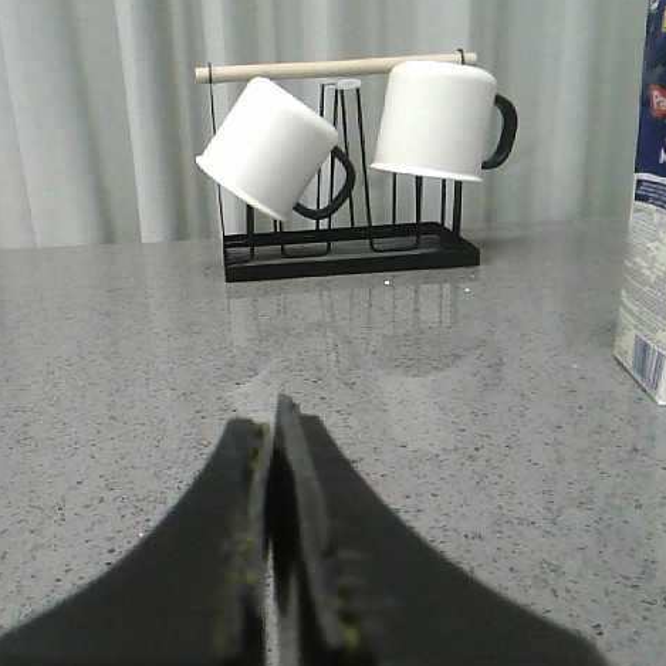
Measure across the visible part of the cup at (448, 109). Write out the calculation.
Physical size ≈ 8.6 cm
Opposite edges: (439, 177), (454, 64)
Size in pixels = sqrt((454 - 439)^2 + (177 - 64)^2) = 114 px
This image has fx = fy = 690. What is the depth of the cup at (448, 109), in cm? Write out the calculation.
Depth = focal length * physical size / size in pixels = 690 * 8.6 / 114 = 52.1 cm
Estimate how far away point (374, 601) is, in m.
0.06
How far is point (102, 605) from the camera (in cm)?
6.0
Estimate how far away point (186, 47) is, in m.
0.74
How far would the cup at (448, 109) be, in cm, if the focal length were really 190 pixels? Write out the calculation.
Depth = focal length * physical size / size in pixels = 190 * 8.6 / 114 = 14.3 cm
